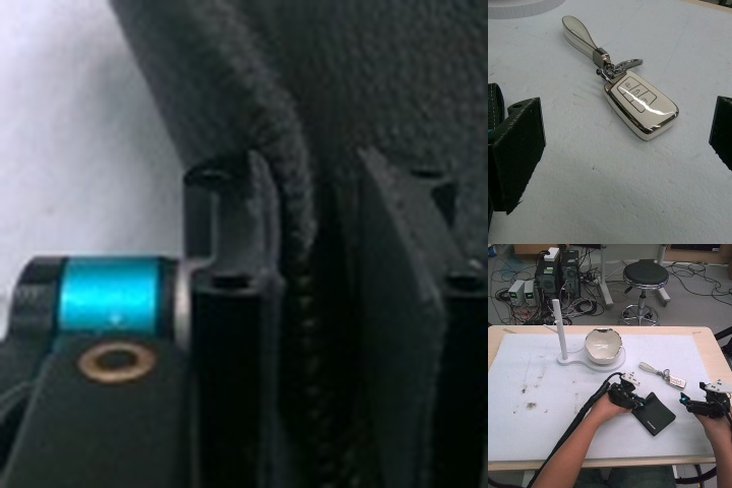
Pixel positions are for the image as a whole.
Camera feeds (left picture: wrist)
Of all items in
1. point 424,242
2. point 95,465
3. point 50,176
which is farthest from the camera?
point 50,176

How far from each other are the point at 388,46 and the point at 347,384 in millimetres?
50

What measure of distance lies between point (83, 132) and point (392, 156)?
4.7 centimetres

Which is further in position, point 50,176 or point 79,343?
point 50,176

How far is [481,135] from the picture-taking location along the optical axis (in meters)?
0.11

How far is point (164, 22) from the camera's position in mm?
104

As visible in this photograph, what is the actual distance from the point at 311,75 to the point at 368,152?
1.7cm

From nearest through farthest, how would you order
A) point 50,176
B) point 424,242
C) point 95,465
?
point 95,465
point 424,242
point 50,176

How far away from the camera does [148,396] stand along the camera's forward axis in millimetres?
66

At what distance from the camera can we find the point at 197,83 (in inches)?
4.01

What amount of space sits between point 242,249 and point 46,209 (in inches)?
1.81

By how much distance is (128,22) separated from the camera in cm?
10.9

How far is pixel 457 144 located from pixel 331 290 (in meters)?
0.03

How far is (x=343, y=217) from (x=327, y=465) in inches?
1.12

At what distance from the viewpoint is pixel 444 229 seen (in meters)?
0.09

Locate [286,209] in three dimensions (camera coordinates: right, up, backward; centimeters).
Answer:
(0.5, 0.4, -9.7)

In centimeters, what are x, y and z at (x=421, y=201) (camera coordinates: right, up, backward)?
(1.8, 0.4, -9.0)

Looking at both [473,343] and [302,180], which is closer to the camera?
[473,343]

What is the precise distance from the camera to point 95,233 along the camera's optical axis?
0.12 metres

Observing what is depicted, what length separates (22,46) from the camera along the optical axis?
132mm

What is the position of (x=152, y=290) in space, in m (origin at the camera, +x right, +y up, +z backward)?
(-0.008, -0.004, -0.081)

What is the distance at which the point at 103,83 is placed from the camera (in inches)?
5.20

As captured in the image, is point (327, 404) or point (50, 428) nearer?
point (50, 428)
